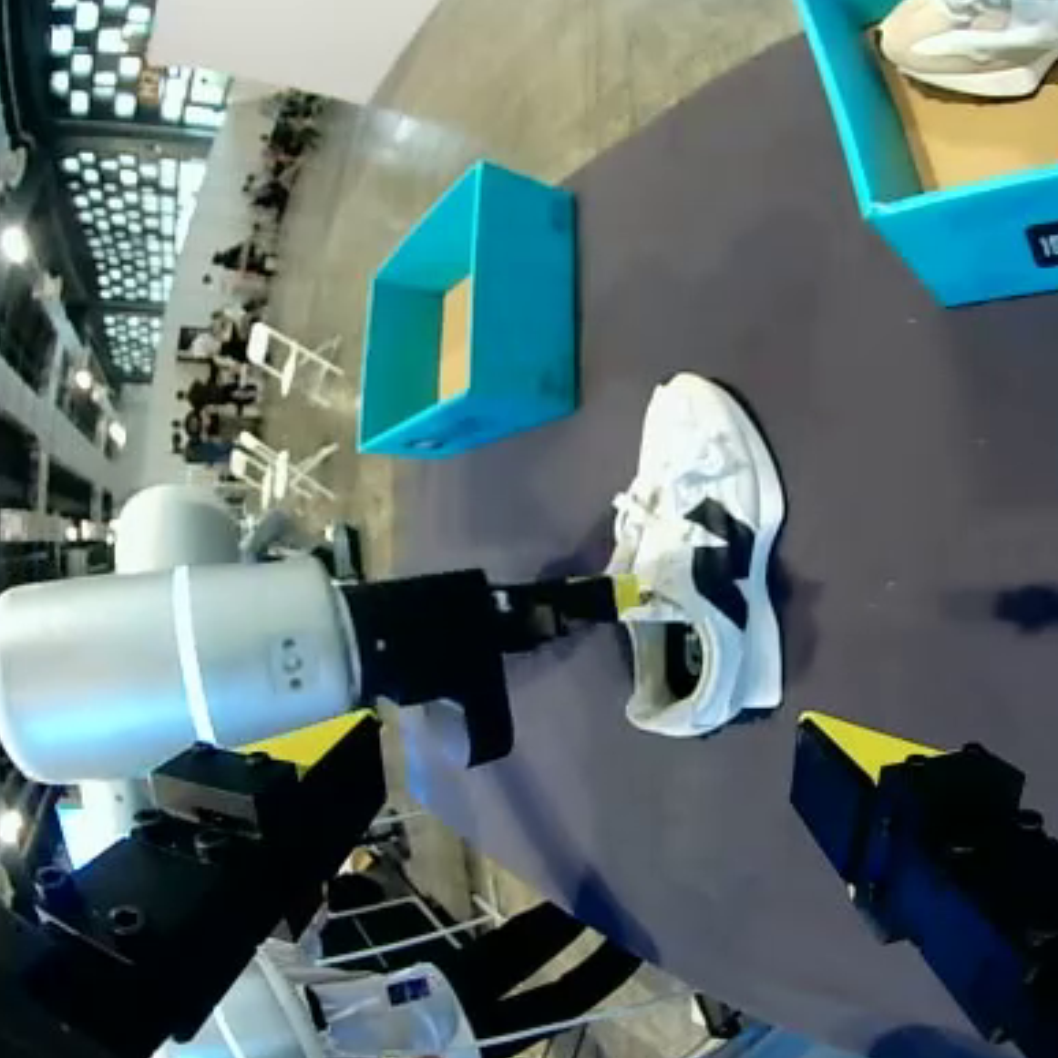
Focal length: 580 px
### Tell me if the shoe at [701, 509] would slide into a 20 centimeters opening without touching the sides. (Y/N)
Y

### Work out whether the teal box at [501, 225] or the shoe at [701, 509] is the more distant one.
the teal box

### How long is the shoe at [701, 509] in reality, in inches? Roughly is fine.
11 inches

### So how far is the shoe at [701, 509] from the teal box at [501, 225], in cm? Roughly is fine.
40 centimeters

